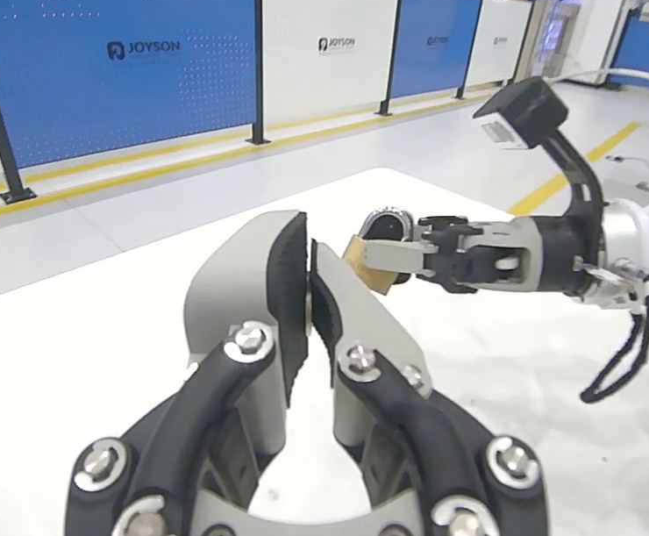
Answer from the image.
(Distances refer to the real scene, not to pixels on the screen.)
What distance separates point 386,138 from point 37,341? Round it.
Answer:
about 10 ft
What's the camera depth reading for point 96,129? Round it.
Answer:
about 7 ft
does the camera sit more than 4 ft from point 254,193
Answer:
yes
Tell me how far into the scene point 386,138 sits, measured from the camera. Round it.
Answer:
about 10 ft
